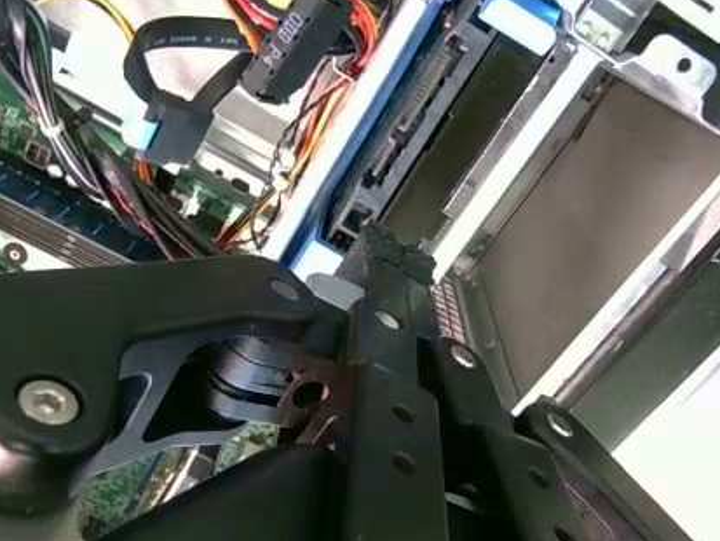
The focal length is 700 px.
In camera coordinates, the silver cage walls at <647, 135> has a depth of 0.242 m.
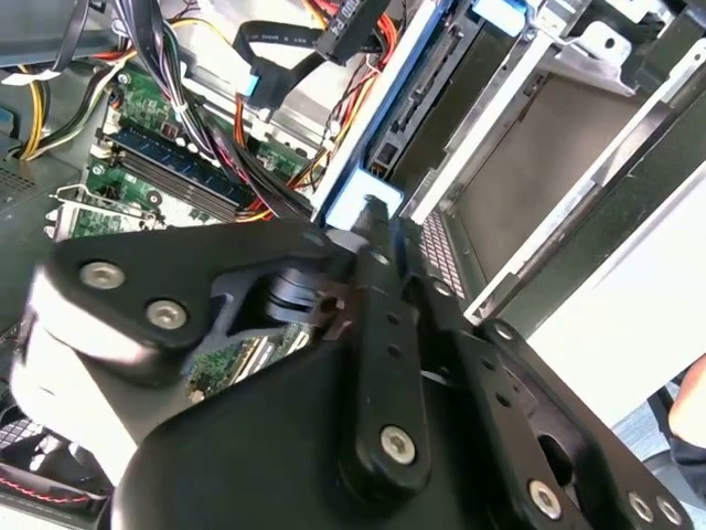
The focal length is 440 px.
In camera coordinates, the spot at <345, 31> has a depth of 0.118 m.
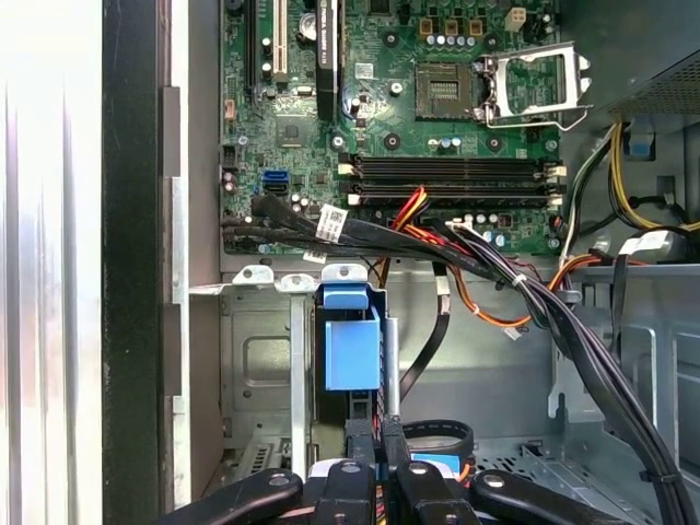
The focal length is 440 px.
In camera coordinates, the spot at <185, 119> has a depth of 0.152 m.
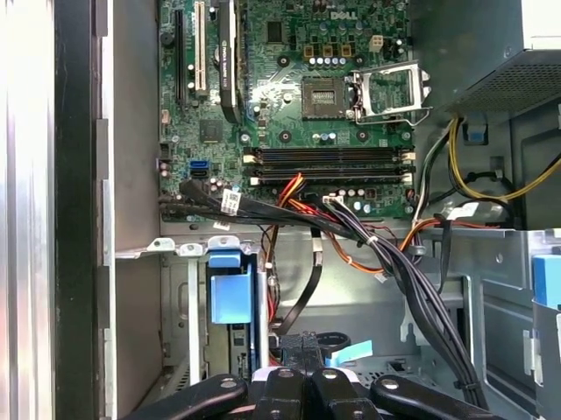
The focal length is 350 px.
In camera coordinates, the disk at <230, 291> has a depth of 0.189 m.
